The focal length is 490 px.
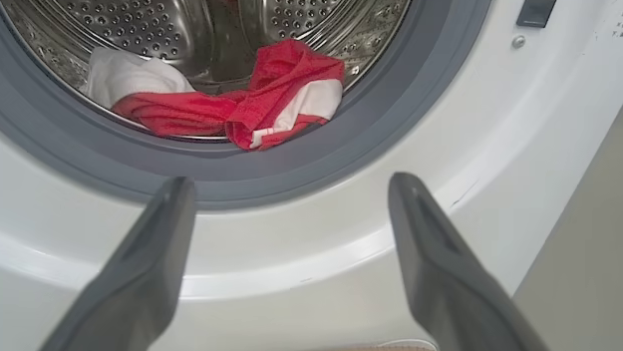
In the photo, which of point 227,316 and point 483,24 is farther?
point 227,316

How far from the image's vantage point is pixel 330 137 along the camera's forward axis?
36.2 cm

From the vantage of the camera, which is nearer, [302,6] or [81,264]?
[81,264]

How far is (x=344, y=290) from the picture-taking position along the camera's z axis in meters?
0.421

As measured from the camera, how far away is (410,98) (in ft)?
1.060

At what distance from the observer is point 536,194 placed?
15.41 inches

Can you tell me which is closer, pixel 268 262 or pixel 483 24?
pixel 483 24

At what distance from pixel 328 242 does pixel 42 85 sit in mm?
236

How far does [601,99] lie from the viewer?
0.338m

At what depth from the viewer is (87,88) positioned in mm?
384

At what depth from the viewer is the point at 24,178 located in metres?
0.292

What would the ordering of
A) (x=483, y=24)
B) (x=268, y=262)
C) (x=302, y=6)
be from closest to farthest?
1. (x=483, y=24)
2. (x=268, y=262)
3. (x=302, y=6)

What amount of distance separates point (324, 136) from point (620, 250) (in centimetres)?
67.7

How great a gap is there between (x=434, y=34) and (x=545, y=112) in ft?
0.331

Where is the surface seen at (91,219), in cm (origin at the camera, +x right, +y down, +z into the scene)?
(-14.9, 3.0, 32.8)

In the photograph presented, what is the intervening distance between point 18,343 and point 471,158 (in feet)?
1.201

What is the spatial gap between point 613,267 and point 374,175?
61.0 cm

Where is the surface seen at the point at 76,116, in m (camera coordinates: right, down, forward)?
(-0.159, -0.039, 0.319)

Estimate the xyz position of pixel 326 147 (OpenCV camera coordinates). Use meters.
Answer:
(0.010, -0.020, 0.355)

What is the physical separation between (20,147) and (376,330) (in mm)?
339

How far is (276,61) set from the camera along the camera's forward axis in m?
0.398

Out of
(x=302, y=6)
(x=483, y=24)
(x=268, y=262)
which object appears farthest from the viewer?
(x=302, y=6)

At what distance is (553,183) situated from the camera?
15.25 inches
